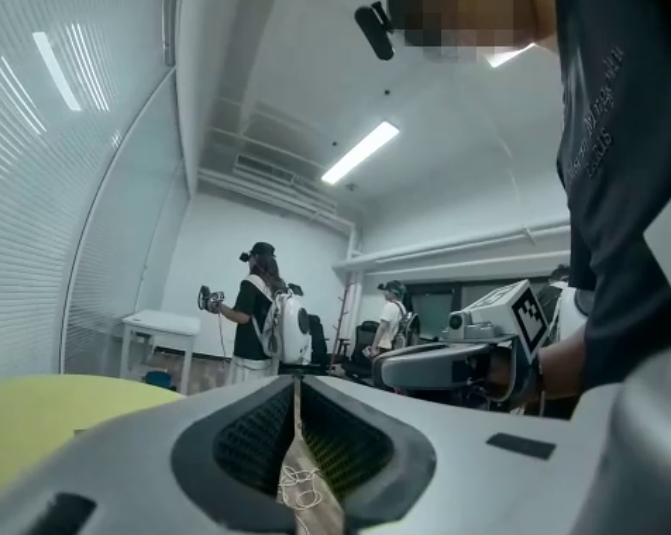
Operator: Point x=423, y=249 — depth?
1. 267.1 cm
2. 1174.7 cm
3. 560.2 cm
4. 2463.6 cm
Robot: 1. 267.1 cm
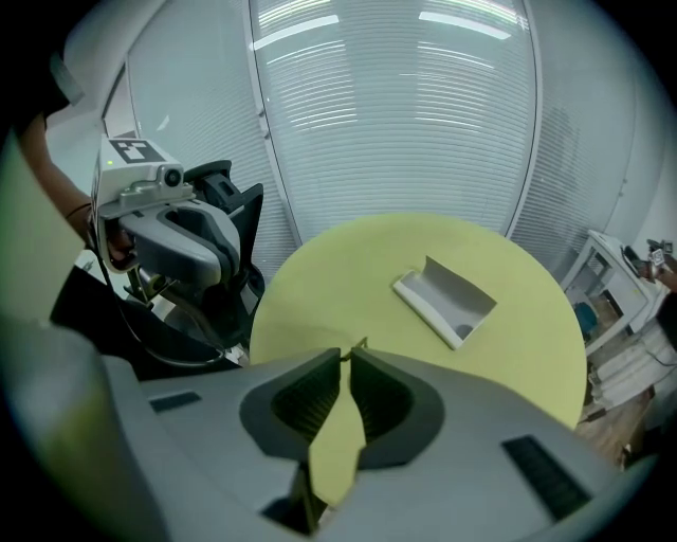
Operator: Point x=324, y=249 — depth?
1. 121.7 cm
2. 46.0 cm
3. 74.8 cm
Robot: 2. 46.0 cm
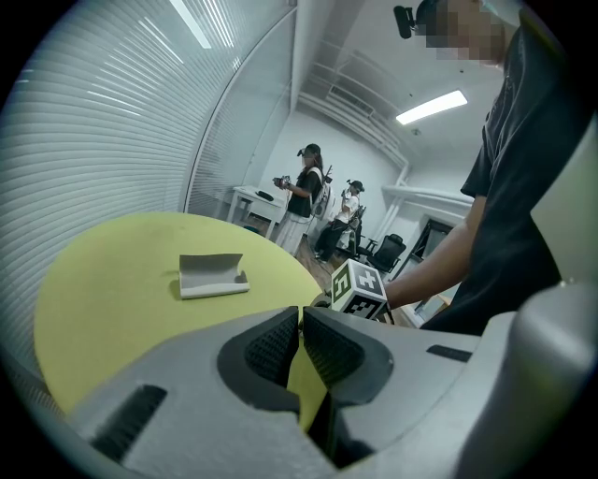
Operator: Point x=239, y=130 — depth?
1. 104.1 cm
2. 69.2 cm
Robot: 1. 104.1 cm
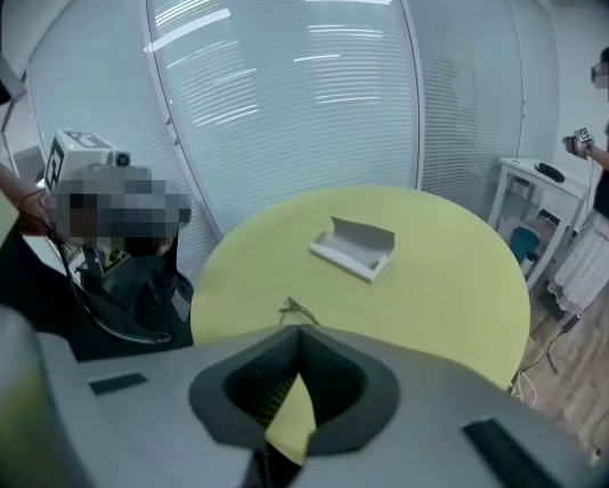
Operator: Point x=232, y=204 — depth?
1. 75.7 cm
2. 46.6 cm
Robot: 1. 75.7 cm
